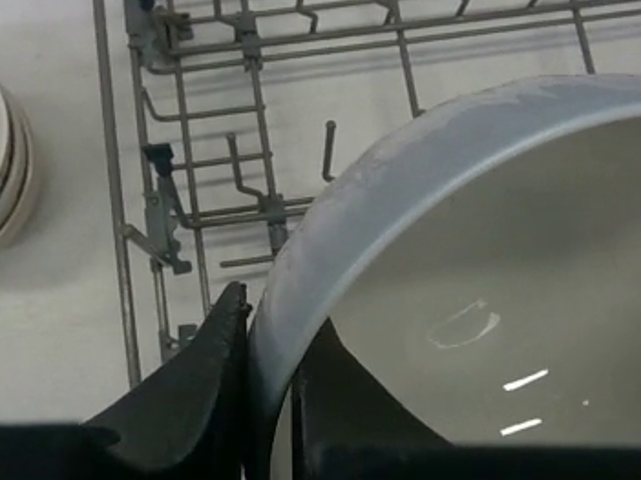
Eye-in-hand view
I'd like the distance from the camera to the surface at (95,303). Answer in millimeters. roughly 415 millimeters
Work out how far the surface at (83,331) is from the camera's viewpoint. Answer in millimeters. roughly 412 millimeters
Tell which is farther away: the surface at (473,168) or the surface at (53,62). the surface at (53,62)
